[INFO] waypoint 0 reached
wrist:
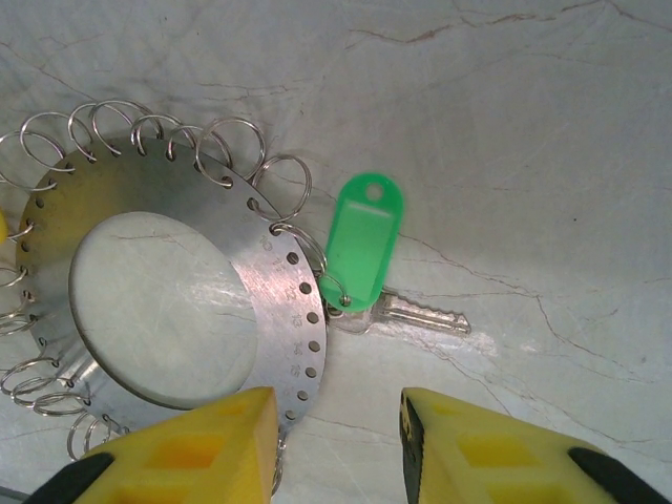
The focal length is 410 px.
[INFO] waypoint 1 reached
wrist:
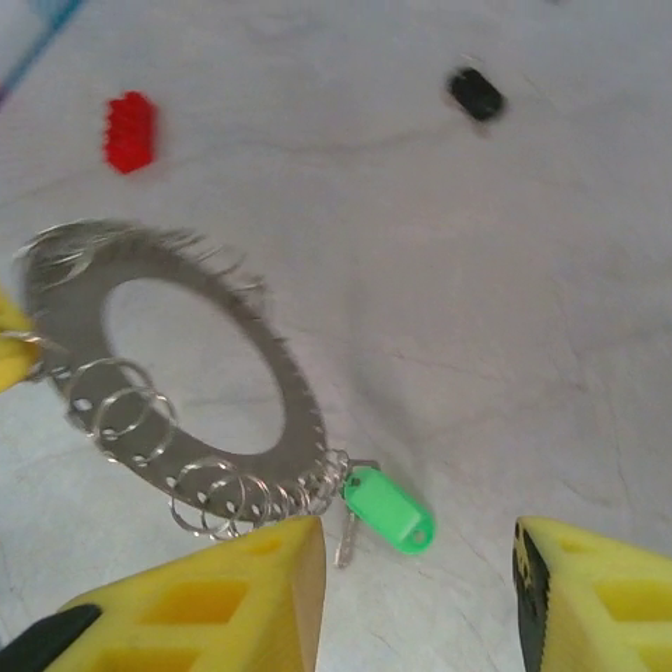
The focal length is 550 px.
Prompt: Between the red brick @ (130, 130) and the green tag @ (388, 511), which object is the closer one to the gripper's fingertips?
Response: the green tag

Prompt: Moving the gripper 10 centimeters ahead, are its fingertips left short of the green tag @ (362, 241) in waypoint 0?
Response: nope

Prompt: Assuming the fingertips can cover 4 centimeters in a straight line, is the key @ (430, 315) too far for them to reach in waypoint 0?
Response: yep

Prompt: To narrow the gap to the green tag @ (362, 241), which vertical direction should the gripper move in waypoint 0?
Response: up

